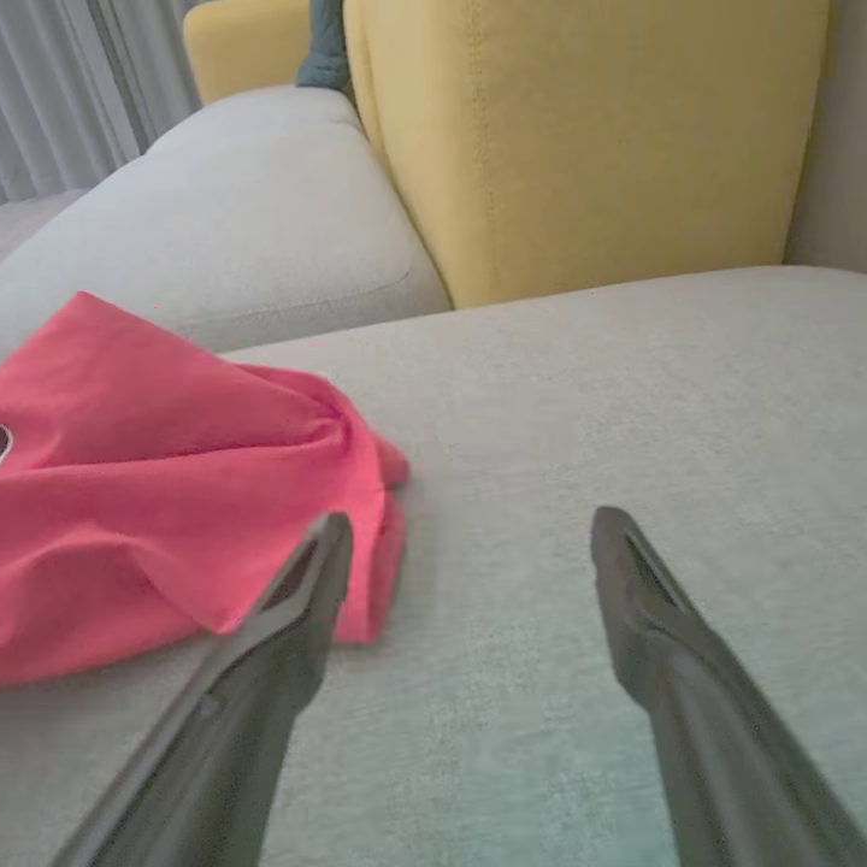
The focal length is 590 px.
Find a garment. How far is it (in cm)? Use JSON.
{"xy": [54, 566], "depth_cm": 16.9}
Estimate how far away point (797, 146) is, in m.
0.49
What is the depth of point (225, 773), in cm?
6.5
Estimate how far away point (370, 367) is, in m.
0.33
